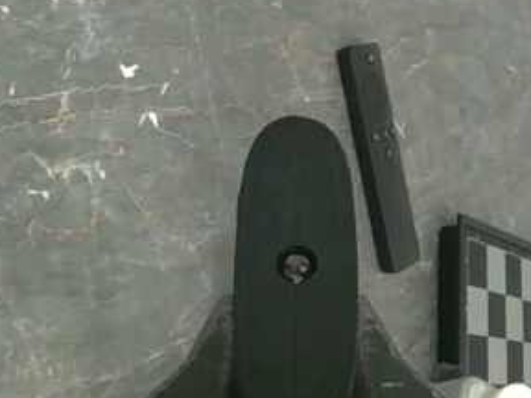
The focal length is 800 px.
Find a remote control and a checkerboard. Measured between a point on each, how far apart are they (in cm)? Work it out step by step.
Remote control: at (375, 129), depth: about 51.6 cm
Checkerboard: at (511, 286), depth: about 65.4 cm
Difference in the image plane: about 16.8 cm
Depth difference = 65.4 - 51.6 = 13.8 cm
Distance = sqrt(difference in the image plane^2 + depth difference^2) = sqrt(16.8^2 + 13.8^2) = 21.7 cm
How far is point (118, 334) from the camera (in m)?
0.35
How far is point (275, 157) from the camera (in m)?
0.10
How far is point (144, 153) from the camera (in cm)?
36.9
